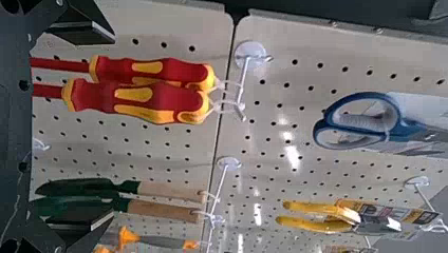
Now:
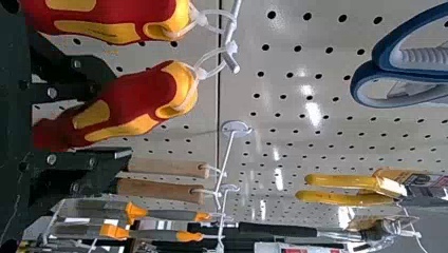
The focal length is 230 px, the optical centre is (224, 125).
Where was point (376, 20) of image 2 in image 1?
[333, 91]
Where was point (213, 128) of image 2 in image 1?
[210, 161]
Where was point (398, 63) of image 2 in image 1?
[338, 122]
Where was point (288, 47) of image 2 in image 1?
[273, 104]
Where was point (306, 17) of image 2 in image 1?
[286, 85]
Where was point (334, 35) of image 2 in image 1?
[305, 98]
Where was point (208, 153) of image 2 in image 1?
[202, 184]
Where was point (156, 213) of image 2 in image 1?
[147, 239]
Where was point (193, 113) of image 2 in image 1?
[195, 147]
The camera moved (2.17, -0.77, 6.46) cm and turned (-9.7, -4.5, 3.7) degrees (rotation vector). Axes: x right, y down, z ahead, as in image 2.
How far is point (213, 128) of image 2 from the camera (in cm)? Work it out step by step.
Match in image 1: (210, 161)
Lens distortion: small
Corrected for the turn = (210, 161) rotated by (9.7, 4.5, -3.7) degrees = (229, 122)
Disparity in x = 229 − 213 = 16 px
Pixels from centre = 229 − 224 = 5 px
Depth = (focal length × move right − pixels from centre × move ahead) / disparity = (230 × 2.17 − 5 × 6.46) / 16 = (499.1 − 32.3) / 16 = 466.8 / 16 = 29.2 cm
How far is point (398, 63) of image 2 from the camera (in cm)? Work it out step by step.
Match in image 1: (338, 122)
Lens distortion: small
Corrected for the turn = (338, 122) rotated by (9.7, 4.5, -3.7) degrees = (362, 73)
Disparity in x = 362 − 398 = -36 px
Pixels from centre = 362 − 224 = 138 px
Depth = (focal length × move right − pixels from centre × move ahead) / disparity = (230 × 2.17 − 138 × 6.46) / (-36) = (499.1 − 891.48) / (-36) = -392.38 / (-36) = 10.9 cm
